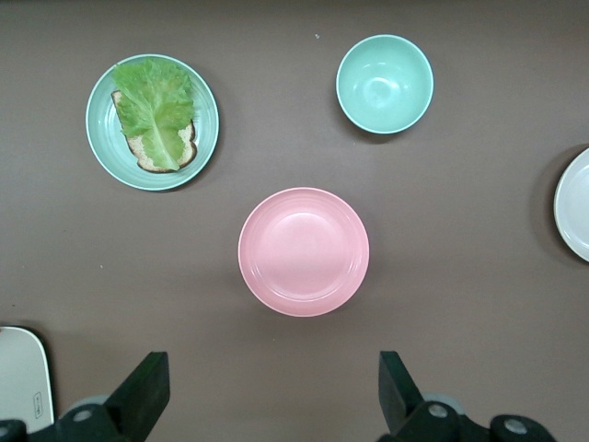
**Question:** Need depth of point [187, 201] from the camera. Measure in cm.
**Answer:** about 56.1 centimetres

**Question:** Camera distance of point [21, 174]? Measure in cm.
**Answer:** about 56.1 centimetres

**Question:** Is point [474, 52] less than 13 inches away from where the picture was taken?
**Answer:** no

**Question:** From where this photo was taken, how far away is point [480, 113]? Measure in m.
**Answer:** about 0.542 metres

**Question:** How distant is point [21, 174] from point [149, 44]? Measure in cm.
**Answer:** about 28.9 centimetres

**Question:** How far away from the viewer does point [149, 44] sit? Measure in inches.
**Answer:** about 21.4 inches

